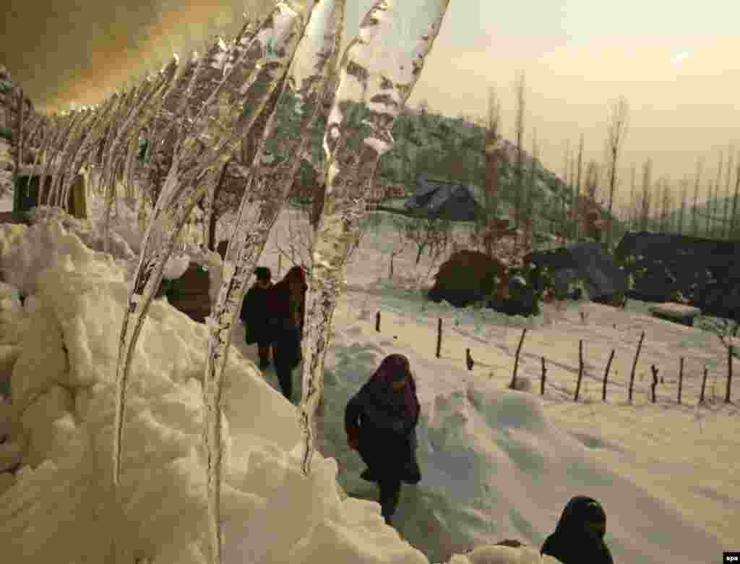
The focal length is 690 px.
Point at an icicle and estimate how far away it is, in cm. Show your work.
Position in the image: (125, 127)
Edge pixels: (102, 247), (171, 63)
Span in pixels = √((171 - 102)² + (247 - 63)²) = 197 px
Physical span ≈ 76.7 cm
Distance from the camera = focal length × physical span / span in pixels = 690 × 76.7 / 197 = 268.6 cm
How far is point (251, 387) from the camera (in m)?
3.137
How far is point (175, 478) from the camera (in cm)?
260.7
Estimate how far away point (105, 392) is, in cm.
291.4
